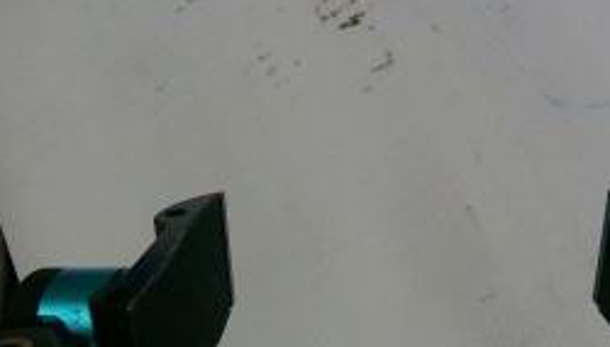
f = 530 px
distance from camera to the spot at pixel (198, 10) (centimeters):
33.4
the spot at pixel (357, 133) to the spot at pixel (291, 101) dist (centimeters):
4.3
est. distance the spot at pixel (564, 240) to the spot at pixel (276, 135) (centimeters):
15.9
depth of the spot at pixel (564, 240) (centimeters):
24.3
